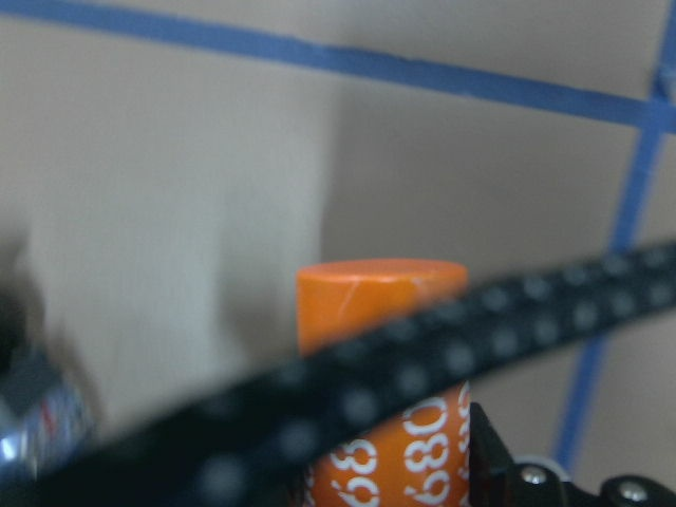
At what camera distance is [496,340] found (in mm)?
133

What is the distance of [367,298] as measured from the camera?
11.0 cm

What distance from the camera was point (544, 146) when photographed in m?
0.173

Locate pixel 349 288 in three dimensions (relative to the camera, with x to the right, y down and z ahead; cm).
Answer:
(0.2, 0.8, 11.1)

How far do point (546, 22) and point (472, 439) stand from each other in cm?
14.3

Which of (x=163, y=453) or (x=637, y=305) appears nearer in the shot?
(x=163, y=453)

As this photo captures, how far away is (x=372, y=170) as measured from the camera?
0.176m

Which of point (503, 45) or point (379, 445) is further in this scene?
point (503, 45)

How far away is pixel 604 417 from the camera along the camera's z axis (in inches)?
7.28

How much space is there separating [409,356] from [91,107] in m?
0.142

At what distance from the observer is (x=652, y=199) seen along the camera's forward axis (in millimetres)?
180

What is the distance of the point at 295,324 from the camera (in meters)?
0.181

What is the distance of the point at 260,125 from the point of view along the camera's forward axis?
175 millimetres

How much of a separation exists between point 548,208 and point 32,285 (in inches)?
7.47

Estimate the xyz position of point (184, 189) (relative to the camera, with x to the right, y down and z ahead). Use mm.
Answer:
(-57, -24, 178)

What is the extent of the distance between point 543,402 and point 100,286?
17.0 cm

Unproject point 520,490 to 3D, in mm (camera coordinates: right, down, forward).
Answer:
(37, 49, 102)

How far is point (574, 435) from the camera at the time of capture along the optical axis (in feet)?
0.609

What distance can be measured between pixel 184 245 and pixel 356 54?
3.64 inches

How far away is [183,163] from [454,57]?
0.104 m
